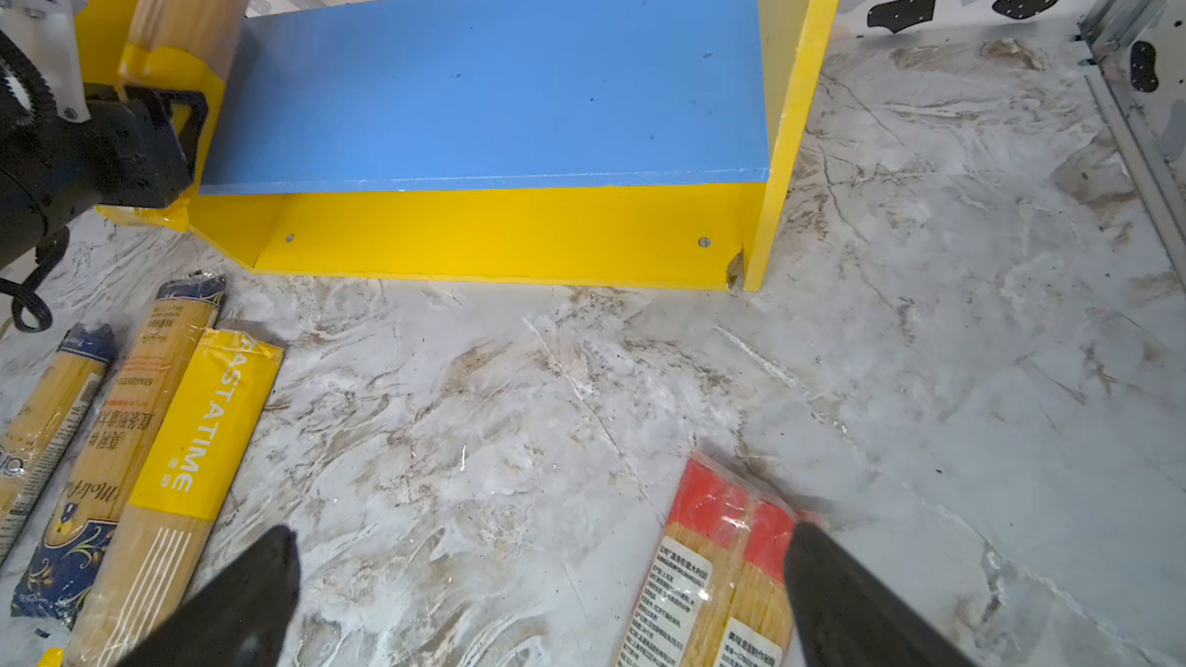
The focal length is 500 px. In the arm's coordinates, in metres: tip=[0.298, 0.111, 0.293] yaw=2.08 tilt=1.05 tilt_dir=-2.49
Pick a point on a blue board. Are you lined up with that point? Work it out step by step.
Blue board: at (590, 76)
Going straight down, the gripper lands at: (643, 586)
Error right in the picture ~ 0.008 m (measured parallel to the ground, though from here the point appears left of the landing spot)
Error up in the picture ~ 0.283 m
Picture right, in the arm's axes = (cos(yaw), sin(yaw)) = (cos(2.08), sin(2.08)) = (-0.487, 0.873)
Picture up, in the arm's axes = (-sin(yaw), cos(yaw)) = (-0.873, -0.487)
Move = error right * picture right + error up * picture up = 0.008 * (-0.487, 0.873) + 0.283 * (-0.873, -0.487) = (-0.251, -0.131) m
Target = tip + move = (0.298, 0.111) + (-0.251, -0.131) = (0.047, -0.020) m
Length of the move = sqrt((-0.251)**2 + (-0.131)**2) = 0.283 m
Lined up (within 0.02 m)? 0.283 >= 0.02, so no
